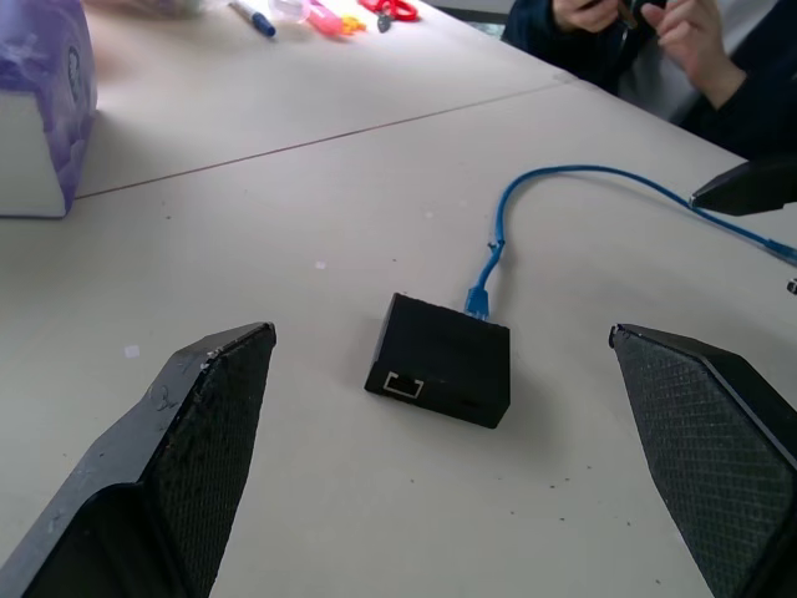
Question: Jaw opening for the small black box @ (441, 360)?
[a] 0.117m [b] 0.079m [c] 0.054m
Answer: c

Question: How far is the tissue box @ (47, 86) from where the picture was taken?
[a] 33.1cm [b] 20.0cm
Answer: b

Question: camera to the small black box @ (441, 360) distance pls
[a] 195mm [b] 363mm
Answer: a

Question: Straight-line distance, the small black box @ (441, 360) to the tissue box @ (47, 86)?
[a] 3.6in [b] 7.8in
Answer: b

